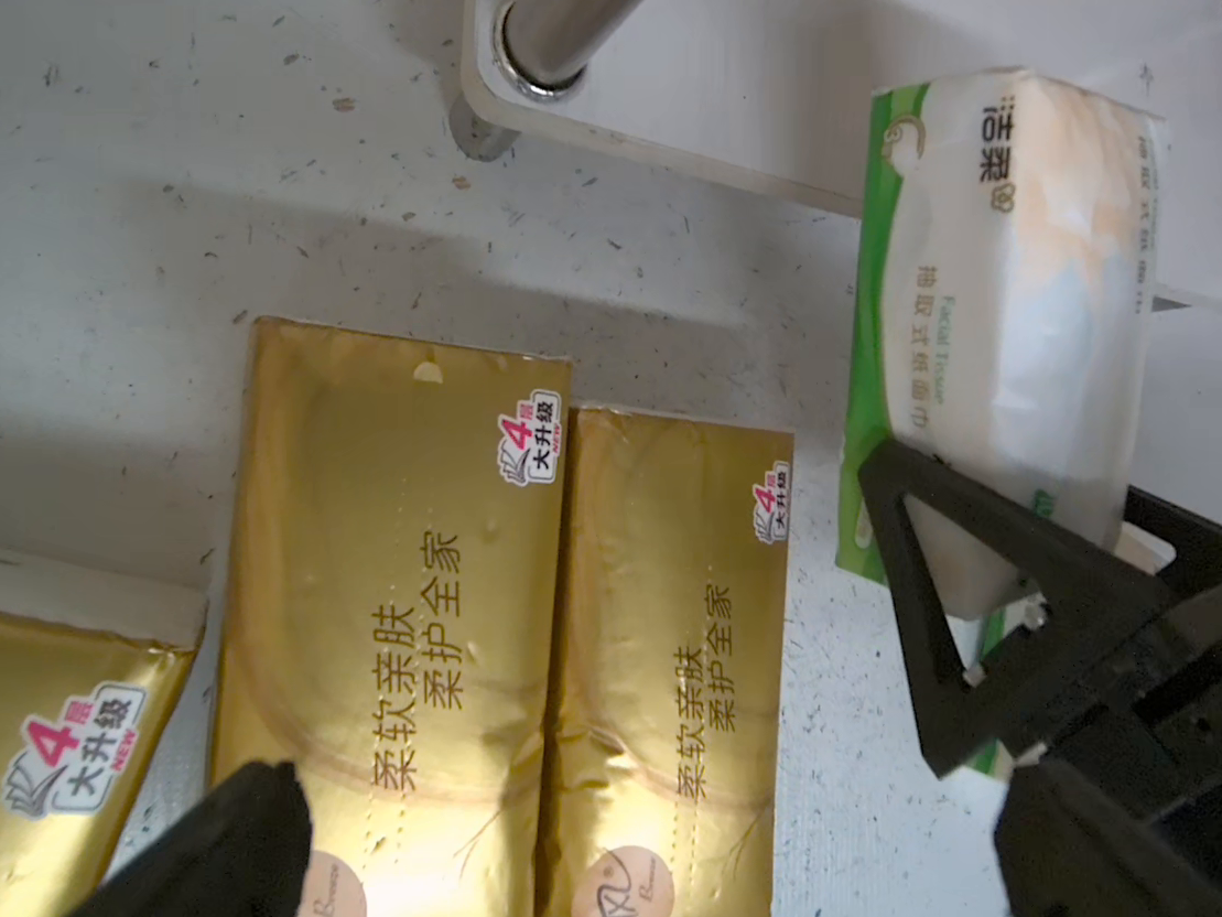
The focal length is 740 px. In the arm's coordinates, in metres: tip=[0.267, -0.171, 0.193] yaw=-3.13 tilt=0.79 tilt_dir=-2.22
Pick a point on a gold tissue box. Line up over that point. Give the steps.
Gold tissue box: at (655, 850)
Spot straight below the gripper: (432, 650)
Gap right in the image ≈ 0.064 m
Gap up in the image ≈ -0.059 m
Image right, in the arm's axes = (cos(yaw), sin(yaw)) = (cos(-3.13), sin(-3.13)) = (-1.000, -0.012)
Image up, in the arm's axes = (-sin(yaw), cos(yaw)) = (0.012, -1.000)
Move = gap right × image right + gap up × image up = 0.064 × (-1.000, -0.012) + (-0.059) × (0.012, -1.000) = (-0.065, 0.058) m
Target = tip + move = (0.267, -0.171) + (-0.065, 0.058) = (0.202, -0.113) m
Length of the move = √((-0.065)² + 0.058²) = 0.087 m
Lined up to begin with (within 0.02 m)? 0.087 ≥ 0.02, so no
